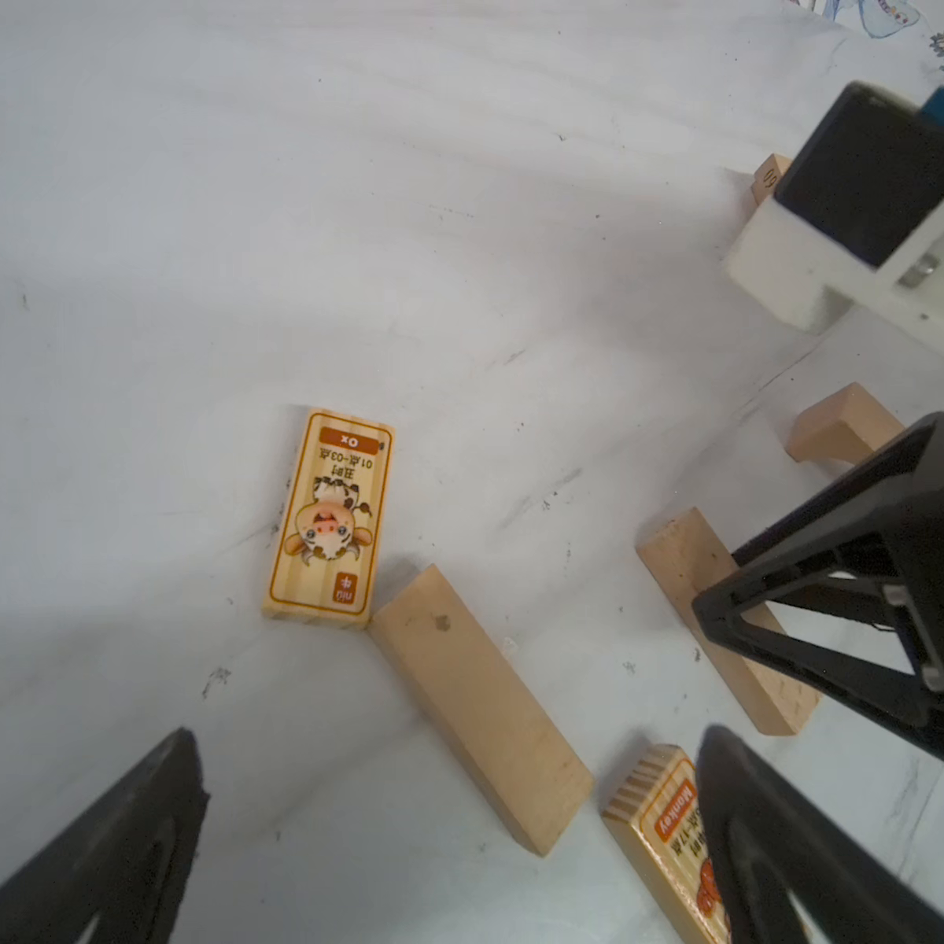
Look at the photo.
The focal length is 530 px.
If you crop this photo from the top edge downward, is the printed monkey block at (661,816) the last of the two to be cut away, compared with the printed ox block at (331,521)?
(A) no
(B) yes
(B)
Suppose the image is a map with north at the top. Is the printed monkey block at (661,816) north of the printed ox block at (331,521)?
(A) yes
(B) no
(B)
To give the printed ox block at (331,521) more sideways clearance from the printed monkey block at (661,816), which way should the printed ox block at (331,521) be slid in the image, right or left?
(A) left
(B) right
(A)
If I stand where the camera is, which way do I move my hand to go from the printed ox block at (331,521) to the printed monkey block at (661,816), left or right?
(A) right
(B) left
(A)
